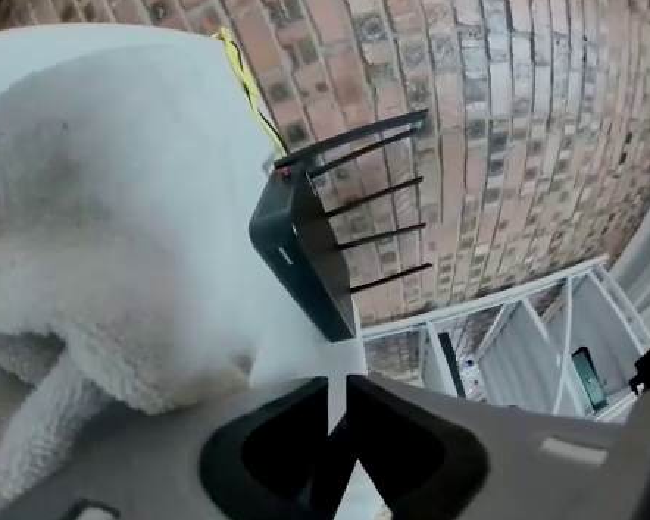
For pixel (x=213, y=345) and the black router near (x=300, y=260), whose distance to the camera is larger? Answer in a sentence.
The black router near (x=300, y=260), it's more distant.
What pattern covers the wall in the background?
A brick pattern
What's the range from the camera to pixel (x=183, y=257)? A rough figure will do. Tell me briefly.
Looks like 12 centimetres.
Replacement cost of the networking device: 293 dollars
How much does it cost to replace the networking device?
Replacing the networking device costs 293 dollars.
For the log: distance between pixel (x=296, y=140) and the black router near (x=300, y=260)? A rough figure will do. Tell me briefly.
Looks like 30 centimetres.
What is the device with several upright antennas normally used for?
Providing a Wi-Fi connection
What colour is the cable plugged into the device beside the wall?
Yellow
